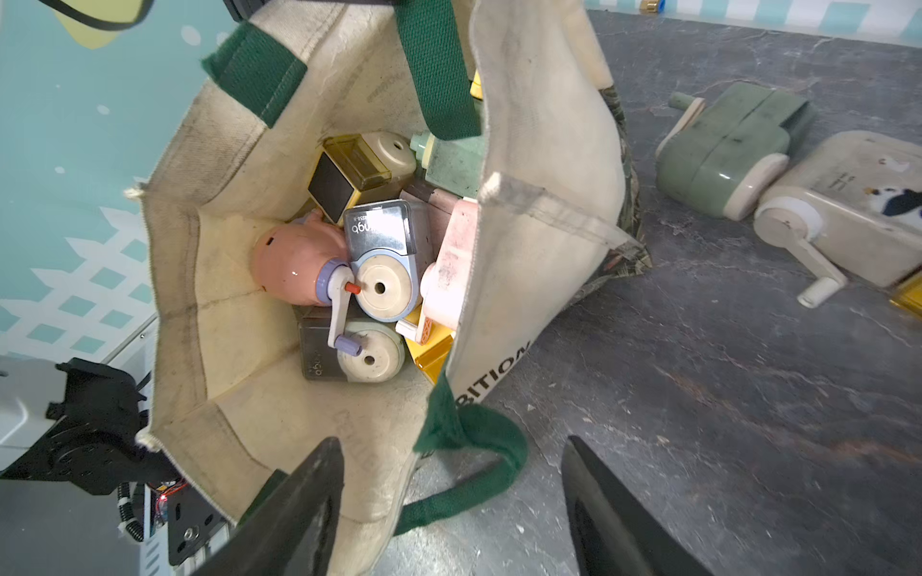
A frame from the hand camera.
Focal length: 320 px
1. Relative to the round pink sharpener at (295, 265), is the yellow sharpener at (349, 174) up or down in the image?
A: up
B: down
A
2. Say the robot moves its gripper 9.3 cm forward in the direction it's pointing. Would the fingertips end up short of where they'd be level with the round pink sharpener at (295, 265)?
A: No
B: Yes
B
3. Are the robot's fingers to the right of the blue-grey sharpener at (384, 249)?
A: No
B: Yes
B
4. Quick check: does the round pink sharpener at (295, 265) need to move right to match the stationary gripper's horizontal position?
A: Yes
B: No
A
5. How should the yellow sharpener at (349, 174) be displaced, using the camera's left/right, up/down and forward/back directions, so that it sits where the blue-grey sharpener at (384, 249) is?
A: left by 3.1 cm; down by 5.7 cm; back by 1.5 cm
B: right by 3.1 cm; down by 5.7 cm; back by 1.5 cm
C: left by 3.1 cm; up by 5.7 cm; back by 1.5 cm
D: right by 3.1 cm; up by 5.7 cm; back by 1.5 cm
B
